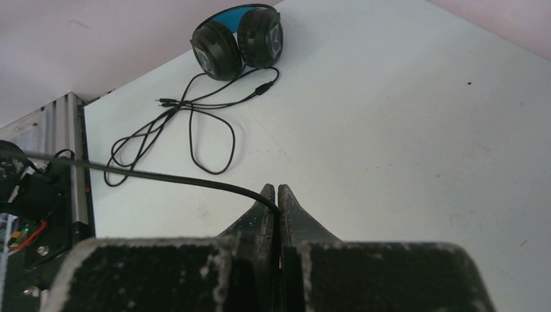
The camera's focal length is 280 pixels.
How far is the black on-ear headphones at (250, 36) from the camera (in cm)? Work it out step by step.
Real size ≈ 16.2 cm
Edges: (195, 56), (281, 26)
Apparent size = √((281 − 195)² + (56 − 26)²) = 91 px
Depth = focal length × real size / apparent size = 280 × 16.2 / 91 = 49.8 cm
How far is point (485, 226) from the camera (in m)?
0.31
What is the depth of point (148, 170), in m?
0.47
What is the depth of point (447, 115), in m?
0.39
